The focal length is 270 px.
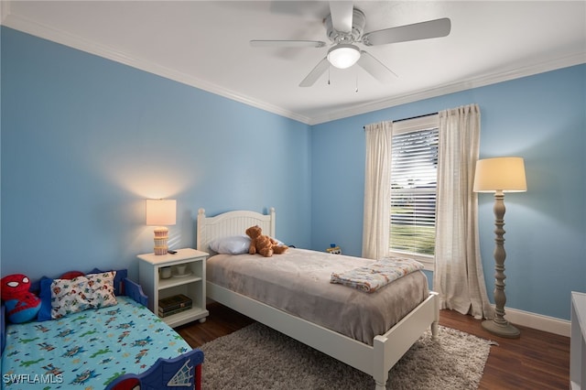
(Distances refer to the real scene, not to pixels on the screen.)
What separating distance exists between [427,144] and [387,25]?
1806 mm

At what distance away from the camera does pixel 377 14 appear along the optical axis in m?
2.05

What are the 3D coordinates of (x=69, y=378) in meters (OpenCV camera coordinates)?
(-1.12, 0.92, 1.36)

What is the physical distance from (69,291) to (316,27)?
2.91 metres

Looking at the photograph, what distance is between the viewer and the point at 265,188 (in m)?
4.11

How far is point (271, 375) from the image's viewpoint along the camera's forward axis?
198 cm

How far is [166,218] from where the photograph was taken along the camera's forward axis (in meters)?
2.66

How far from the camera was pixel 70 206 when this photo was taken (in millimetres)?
2389

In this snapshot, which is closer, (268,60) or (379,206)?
(268,60)

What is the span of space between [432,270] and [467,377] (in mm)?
1587

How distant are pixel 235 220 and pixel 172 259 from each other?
44.6 inches

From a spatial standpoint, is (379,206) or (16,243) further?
(379,206)

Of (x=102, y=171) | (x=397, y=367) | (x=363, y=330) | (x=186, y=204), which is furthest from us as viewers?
(x=186, y=204)

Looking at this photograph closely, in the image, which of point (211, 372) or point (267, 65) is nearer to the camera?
point (211, 372)

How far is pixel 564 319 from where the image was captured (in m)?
2.63

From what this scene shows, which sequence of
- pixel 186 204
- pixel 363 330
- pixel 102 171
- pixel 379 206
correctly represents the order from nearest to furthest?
1. pixel 363 330
2. pixel 102 171
3. pixel 186 204
4. pixel 379 206

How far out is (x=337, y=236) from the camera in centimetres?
443

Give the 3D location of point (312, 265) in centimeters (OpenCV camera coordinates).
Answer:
(19, 69, 266)

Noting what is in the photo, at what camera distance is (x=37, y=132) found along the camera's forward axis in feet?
7.36

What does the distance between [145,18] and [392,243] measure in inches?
146

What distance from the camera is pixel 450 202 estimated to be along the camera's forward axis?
10.6ft

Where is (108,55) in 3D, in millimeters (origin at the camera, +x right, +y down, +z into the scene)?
(-1761, -1333, 2596)

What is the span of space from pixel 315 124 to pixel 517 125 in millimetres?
2802
